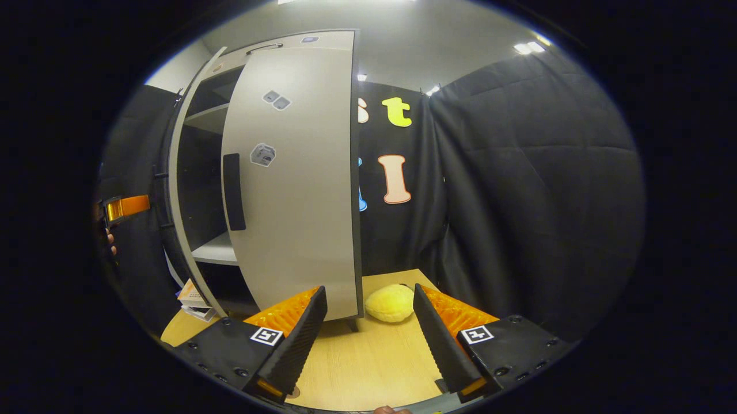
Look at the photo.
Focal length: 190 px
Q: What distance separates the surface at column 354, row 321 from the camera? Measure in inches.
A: 21.2 in.
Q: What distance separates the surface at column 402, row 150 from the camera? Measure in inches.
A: 40.7 in.
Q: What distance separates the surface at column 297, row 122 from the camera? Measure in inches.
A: 10.9 in.
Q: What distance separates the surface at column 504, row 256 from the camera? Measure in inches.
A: 24.9 in.
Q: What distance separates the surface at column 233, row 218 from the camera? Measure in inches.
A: 9.4 in.
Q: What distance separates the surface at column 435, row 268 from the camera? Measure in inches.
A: 40.4 in.
